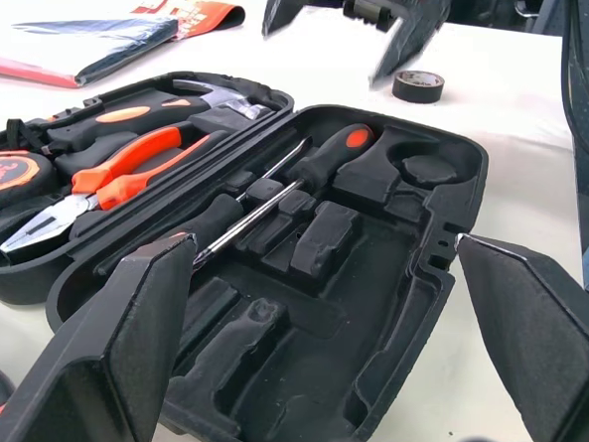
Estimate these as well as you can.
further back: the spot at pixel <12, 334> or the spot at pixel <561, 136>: the spot at pixel <561, 136>
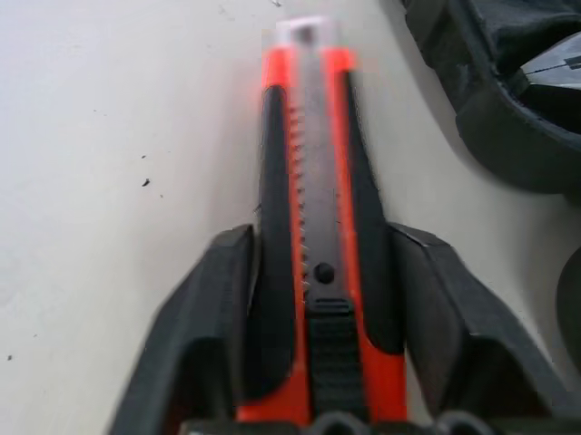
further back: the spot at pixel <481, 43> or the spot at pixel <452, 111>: the spot at pixel <452, 111>
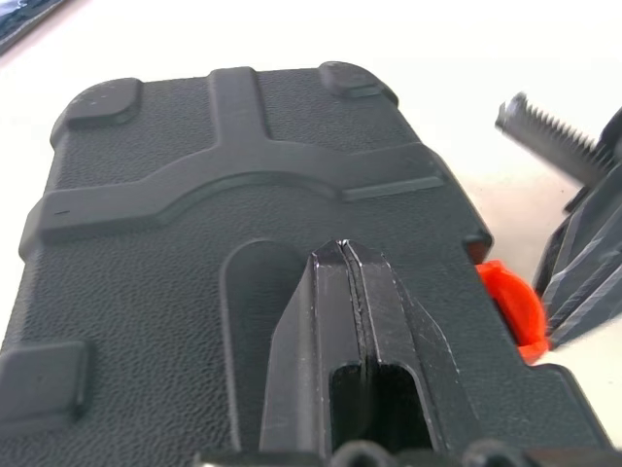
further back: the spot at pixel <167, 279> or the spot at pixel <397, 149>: the spot at pixel <397, 149>
